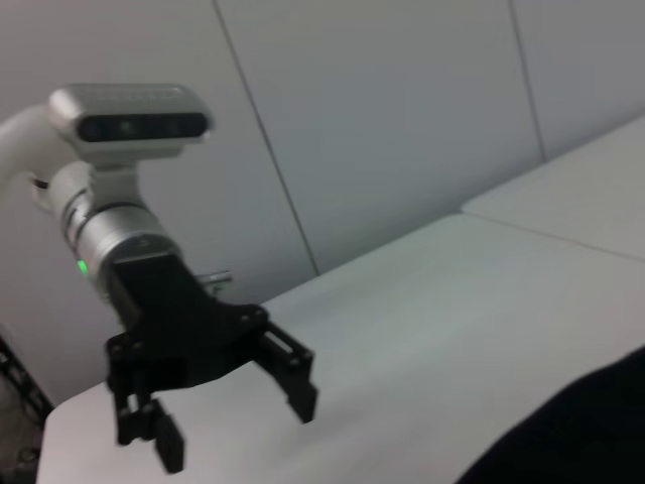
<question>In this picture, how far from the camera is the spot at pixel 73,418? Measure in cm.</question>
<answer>68.7</answer>
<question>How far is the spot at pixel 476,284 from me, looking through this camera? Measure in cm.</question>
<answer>65.2</answer>
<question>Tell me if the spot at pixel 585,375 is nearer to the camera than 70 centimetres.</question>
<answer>yes</answer>
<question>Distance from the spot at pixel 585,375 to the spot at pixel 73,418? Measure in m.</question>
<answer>0.537</answer>
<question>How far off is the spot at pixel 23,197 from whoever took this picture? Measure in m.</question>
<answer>0.745</answer>
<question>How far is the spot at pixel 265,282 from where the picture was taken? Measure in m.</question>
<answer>0.885</answer>
